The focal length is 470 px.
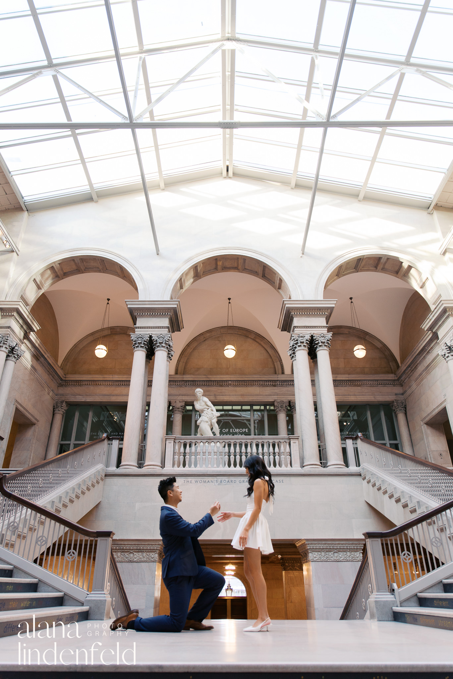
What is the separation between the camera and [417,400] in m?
18.3

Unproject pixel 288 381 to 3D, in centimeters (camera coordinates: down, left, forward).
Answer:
(182, -265, 2008)

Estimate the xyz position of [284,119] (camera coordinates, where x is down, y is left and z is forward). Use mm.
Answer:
(-7128, -1869, 15148)

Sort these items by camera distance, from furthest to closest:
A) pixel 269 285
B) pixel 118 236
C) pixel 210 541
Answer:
pixel 269 285 → pixel 118 236 → pixel 210 541

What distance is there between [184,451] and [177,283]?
5.30 m

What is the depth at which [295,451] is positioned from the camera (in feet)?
41.6

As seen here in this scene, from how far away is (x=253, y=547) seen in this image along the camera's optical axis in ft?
15.4

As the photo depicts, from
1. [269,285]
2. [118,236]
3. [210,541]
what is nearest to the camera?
[210,541]

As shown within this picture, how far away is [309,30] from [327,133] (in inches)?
135

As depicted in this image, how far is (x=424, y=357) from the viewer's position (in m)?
17.5

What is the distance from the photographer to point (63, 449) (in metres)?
19.3

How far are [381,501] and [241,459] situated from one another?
155 inches

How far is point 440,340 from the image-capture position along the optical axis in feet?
47.1

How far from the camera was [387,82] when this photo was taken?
1243cm

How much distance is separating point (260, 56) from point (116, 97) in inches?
165

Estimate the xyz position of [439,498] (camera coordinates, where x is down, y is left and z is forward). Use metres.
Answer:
(3.24, -4.37, 9.56)

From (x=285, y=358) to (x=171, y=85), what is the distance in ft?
38.1

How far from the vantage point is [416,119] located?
1333cm

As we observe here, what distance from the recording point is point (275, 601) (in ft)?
52.2

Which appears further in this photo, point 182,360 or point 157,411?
point 182,360

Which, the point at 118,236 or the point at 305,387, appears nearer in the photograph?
the point at 305,387

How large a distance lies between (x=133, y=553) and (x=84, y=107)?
12.0 m
